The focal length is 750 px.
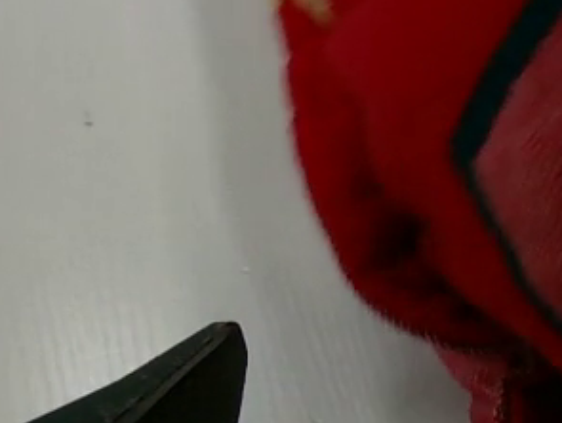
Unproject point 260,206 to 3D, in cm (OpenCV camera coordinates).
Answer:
(-0.6, -0.1, 22.9)

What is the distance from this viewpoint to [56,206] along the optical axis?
24.0cm

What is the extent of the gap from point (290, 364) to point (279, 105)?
0.257ft

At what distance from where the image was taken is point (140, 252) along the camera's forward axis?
0.234 m

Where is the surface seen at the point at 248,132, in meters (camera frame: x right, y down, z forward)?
(-0.009, -0.024, 0.231)

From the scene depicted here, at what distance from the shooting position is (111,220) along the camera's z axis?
23.6 centimetres

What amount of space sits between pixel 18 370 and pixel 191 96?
0.098m

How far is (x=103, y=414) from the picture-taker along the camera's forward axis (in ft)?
0.331

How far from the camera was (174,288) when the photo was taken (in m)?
0.232

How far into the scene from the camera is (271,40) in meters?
0.230

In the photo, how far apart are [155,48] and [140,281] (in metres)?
0.070

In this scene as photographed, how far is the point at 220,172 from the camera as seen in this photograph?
9.12 inches

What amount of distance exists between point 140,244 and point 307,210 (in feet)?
0.169

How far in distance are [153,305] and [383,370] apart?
7.2 cm

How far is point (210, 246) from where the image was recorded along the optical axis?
0.757 ft

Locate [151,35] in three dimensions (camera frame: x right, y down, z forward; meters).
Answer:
(-0.038, -0.053, 0.236)

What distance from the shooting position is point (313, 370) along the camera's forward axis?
224 mm
